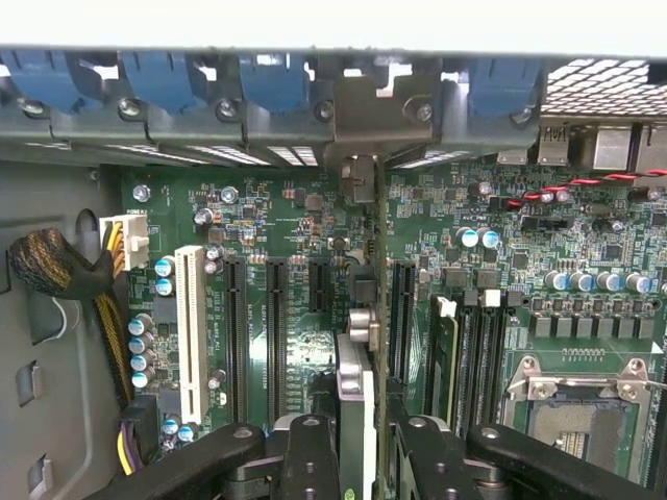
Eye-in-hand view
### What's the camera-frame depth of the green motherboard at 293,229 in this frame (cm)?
Approximately 19.8 cm.

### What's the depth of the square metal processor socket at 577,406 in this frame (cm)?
Approximately 21.2 cm.

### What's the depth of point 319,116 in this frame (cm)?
Approximately 8.6 cm.

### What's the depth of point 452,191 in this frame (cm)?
Approximately 19.6 cm.

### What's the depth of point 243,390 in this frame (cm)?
Approximately 20.9 cm.

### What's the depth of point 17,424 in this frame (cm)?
Approximately 14.3 cm.

